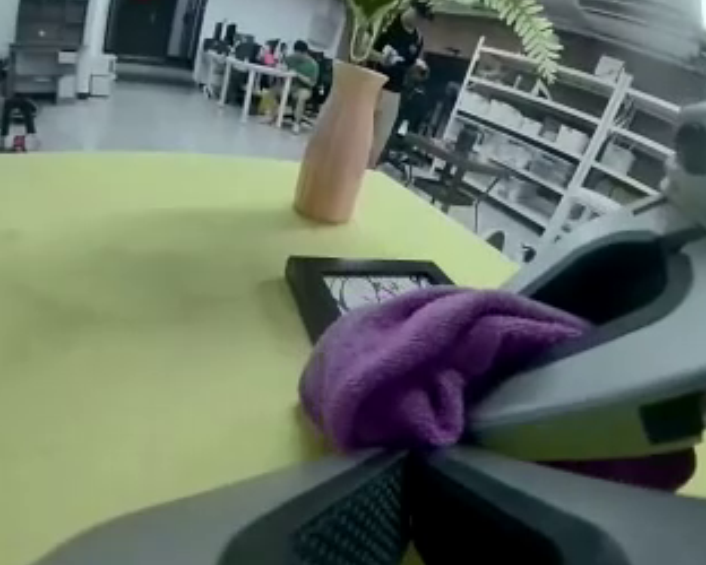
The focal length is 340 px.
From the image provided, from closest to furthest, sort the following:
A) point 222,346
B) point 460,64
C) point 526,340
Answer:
point 526,340 → point 222,346 → point 460,64

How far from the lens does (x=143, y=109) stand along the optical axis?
12.292 ft

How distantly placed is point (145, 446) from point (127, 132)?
3884 millimetres

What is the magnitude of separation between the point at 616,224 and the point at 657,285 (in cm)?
2.8

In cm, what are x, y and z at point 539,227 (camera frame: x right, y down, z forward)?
(231.8, -70.0, 382.4)

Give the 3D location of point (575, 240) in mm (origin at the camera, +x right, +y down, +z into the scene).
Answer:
(90, -17, 120)

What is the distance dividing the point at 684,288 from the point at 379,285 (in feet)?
0.54

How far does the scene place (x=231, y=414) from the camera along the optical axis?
0.419 ft

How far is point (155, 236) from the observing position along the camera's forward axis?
21.3 cm

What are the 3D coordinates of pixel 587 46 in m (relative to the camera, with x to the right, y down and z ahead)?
(2.848, -3.008, 3.131)

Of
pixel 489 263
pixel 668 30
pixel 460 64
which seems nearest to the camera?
pixel 489 263

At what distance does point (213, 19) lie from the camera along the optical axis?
5.14 m

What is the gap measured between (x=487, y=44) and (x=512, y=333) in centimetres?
548.1

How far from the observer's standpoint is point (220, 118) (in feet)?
13.70

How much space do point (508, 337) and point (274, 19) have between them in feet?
23.05

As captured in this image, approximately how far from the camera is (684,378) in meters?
0.06

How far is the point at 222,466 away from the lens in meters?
0.11

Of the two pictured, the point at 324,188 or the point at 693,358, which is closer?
the point at 693,358

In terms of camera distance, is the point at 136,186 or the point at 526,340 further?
the point at 136,186

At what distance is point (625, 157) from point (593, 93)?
1.13m

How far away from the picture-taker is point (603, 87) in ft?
9.28

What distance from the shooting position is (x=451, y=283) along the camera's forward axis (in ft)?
0.79

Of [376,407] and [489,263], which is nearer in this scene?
[376,407]
